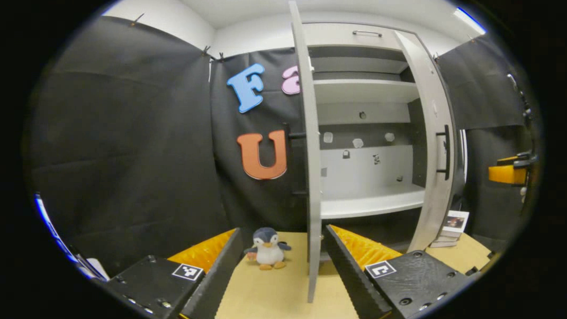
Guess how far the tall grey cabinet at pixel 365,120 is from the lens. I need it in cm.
66.2 cm
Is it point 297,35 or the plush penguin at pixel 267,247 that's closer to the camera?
Point 297,35
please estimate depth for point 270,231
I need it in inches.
24.9 in
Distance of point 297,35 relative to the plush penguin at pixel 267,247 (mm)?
790 mm
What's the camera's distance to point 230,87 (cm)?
97.9 cm
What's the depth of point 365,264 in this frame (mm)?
82 mm
